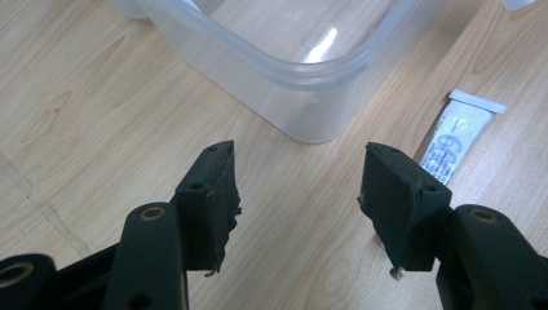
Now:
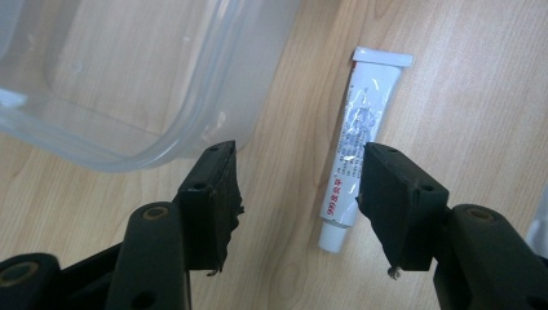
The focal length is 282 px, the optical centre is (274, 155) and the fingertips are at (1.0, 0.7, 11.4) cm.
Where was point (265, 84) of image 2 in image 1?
[367, 96]
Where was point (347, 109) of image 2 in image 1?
[436, 133]
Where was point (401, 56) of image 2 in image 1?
[495, 104]
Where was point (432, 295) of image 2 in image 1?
out of view
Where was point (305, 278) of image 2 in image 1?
[356, 276]
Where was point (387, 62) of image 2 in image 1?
[480, 105]
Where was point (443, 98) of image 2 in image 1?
[525, 153]
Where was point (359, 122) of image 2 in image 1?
[447, 146]
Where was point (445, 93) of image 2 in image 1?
[527, 149]
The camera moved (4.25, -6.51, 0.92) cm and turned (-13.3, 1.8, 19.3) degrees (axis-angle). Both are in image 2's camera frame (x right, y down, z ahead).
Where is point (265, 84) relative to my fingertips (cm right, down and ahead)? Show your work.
Same point in image 1: (367, 96)
Lens distortion: small
Corrected for the turn = (367, 96) rotated by (13.3, -1.8, -19.3) degrees = (327, -5)
Disparity in y = -5 − 84 = -89 px
Pixels from centre = -5 − 155 = -160 px
Depth = (focal length × move down − pixels from centre × move ahead) / disparity = (282 × (-6.51) − (-160) × 0.92) / (-89) = (-1835.82 − (-147.2)) / (-89) = -1688.62 / (-89) = 19.0 cm
Right of the camera = (x − centre x) × depth / focal length = (265 − 274) × 19.0 / 282 = -0.6 cm
Down from the camera = (y − centre y) × depth / focal length = (84 − 155) × 19.0 / 282 = -4.8 cm
From the fingertips = (right, down, depth) − fingertips = (-0.6, -4.8, 19.0) − (1.0, 0.7, 11.4) = (-1.6, -5.5, 7.6) cm
Between the fingers? no
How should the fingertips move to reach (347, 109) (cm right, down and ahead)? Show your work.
Same point in image 1: (436, 133)
Lens distortion: small
Corrected for the turn = (436, 133) rotated by (13.3, -1.8, -19.3) degrees = (407, 12)
Disparity in y = 12 − 109 = -97 px
Pixels from centre = 12 − 155 = -143 px
Depth = (focal length × move down − pixels from centre × move ahead) / disparity = (282 × (-6.51) − (-143) × 0.92) / (-97) = (-1835.82 − (-131.56)) / (-97) = -1704.26 / (-97) = 17.6 cm
Right of the camera = (x − centre x) × depth / focal length = (347 − 274) × 17.6 / 282 = 4.6 cm
Down from the camera = (y − centre y) × depth / focal length = (109 − 155) × 17.6 / 282 = -2.9 cm
From the fingertips = (right, down, depth) − fingertips = (4.6, -2.9, 17.6) − (1.0, 0.7, 11.4) = (3.6, -3.6, 6.2) cm
Between the fingers? no
